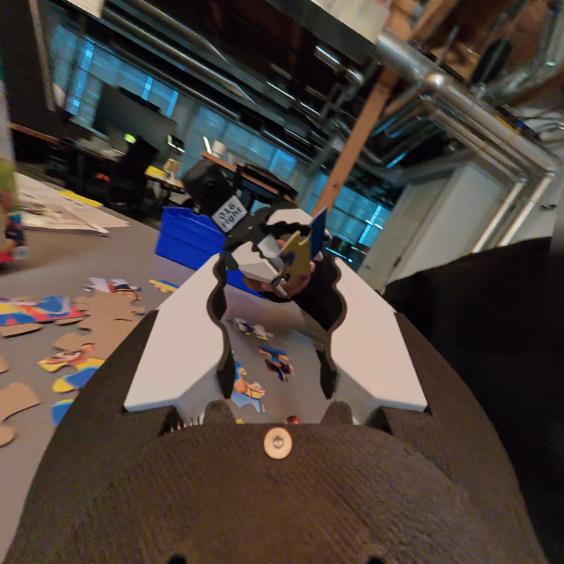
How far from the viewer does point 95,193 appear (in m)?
1.994

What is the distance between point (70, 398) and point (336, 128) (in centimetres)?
448.3

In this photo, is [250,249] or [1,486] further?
[250,249]

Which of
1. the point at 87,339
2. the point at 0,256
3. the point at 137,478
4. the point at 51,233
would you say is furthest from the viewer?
the point at 51,233

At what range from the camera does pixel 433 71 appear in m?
2.057

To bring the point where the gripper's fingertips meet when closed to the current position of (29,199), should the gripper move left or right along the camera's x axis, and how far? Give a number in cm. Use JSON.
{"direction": "left", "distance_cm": 50.3}

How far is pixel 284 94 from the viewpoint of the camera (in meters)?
3.917

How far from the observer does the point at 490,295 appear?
292 mm

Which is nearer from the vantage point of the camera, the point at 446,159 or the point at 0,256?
the point at 0,256

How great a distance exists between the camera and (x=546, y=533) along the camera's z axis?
6.96 inches

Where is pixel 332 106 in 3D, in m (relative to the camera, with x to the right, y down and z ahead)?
(0.749, -2.608, 3.517)

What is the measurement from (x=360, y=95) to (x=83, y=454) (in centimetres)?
435.3

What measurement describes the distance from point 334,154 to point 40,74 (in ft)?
15.911

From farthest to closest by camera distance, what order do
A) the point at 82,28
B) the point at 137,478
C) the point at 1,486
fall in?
the point at 82,28 → the point at 1,486 → the point at 137,478

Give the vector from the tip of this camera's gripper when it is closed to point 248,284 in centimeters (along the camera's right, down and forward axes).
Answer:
(-4.1, 1.8, 13.8)

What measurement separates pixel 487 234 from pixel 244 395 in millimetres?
3345

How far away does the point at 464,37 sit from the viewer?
242.8 centimetres

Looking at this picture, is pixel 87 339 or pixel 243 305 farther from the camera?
pixel 243 305

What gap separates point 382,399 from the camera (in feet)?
0.205

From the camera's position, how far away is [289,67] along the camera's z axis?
3.701 metres

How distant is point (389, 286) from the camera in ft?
1.440

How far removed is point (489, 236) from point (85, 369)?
3.537 metres

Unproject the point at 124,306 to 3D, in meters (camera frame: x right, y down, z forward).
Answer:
(-0.195, 0.030, 0.294)

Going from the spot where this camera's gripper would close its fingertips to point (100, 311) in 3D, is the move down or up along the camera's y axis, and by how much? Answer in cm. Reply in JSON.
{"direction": "down", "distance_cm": 4.8}

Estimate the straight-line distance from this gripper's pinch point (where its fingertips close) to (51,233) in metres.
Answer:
0.442

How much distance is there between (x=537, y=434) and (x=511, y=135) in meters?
3.102

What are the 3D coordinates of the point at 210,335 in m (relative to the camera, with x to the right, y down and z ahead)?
(-0.024, 0.018, 0.081)
